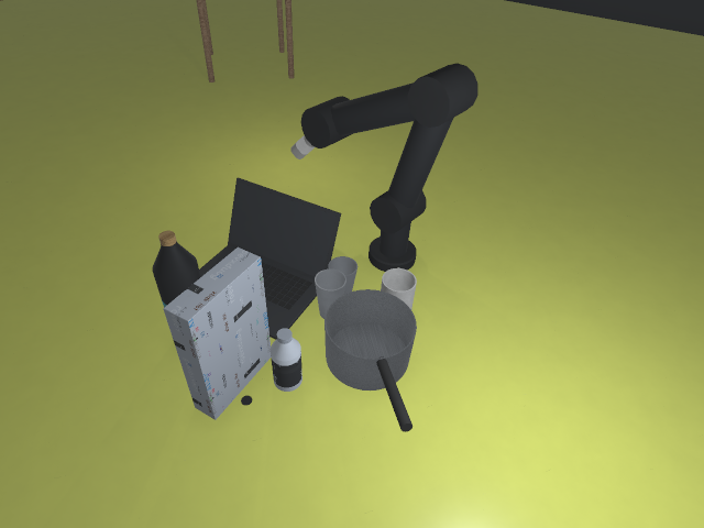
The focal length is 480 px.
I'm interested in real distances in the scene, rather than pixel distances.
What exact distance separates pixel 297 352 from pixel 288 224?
16.31 inches

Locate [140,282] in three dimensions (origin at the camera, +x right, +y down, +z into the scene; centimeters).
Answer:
(-55.8, 4.8, 126.5)

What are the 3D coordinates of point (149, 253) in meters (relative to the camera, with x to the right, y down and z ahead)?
(-0.571, -0.029, 1.351)

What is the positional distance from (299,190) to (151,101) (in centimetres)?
96.2

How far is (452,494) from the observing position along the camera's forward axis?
0.89 meters

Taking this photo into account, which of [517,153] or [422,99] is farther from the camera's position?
[517,153]

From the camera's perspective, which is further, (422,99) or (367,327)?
(367,327)

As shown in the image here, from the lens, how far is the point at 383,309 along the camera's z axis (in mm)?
1144

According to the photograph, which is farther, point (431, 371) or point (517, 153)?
point (517, 153)

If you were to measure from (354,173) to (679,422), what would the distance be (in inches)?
46.53

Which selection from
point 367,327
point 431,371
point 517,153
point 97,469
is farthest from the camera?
point 517,153

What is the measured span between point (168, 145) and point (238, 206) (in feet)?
2.22

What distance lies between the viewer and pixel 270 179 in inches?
65.46

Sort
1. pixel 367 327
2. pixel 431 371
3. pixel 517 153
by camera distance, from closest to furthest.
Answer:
pixel 431 371 → pixel 367 327 → pixel 517 153

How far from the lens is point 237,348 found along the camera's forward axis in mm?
948

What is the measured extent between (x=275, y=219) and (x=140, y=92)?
1.32m

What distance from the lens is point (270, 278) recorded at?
127.6 centimetres

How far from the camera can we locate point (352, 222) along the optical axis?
1498 mm

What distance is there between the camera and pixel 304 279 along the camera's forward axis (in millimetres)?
1278

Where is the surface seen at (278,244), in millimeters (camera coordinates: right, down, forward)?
(-198, -52, 1301)

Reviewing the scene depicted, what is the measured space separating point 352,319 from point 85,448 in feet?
2.00

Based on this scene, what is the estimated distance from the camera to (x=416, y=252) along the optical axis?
1353 millimetres

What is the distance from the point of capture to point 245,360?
1.00 meters
